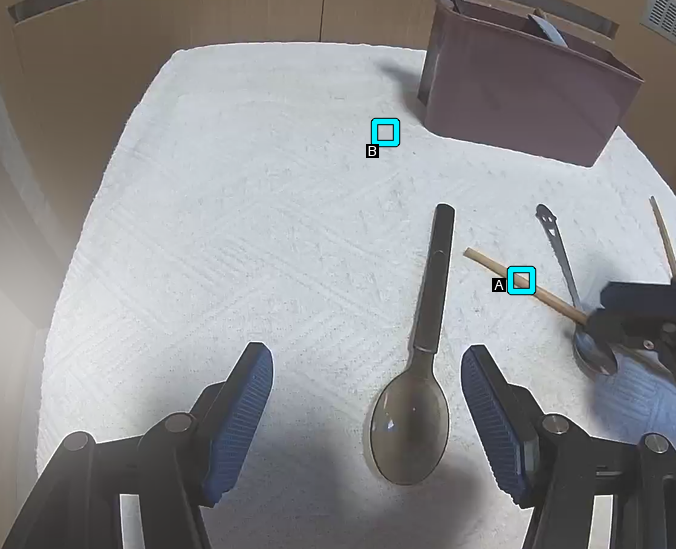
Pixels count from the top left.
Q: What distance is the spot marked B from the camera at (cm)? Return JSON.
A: {"value_cm": 27.1}
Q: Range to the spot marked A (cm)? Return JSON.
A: {"value_cm": 19.5}
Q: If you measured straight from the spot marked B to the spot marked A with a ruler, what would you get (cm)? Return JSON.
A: {"value_cm": 15.4}
